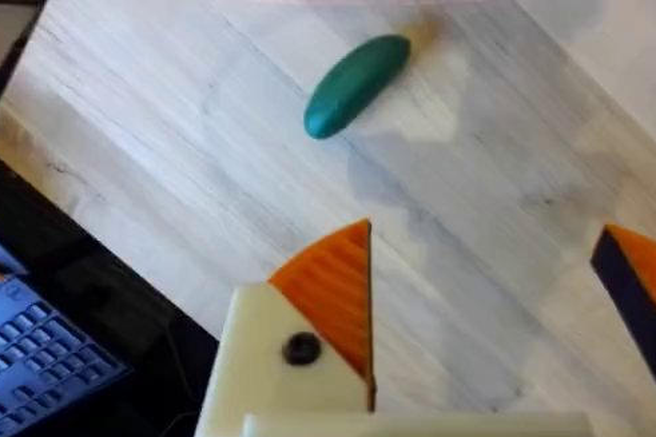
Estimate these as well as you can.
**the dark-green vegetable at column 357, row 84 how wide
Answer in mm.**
about 36 mm

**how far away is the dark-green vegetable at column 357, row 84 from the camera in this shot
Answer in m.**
about 0.336 m

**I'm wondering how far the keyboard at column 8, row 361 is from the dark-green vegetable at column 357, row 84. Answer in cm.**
about 43.1 cm

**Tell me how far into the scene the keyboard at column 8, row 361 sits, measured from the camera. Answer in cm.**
about 47.3 cm

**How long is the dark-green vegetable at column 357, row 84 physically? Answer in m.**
about 0.094 m

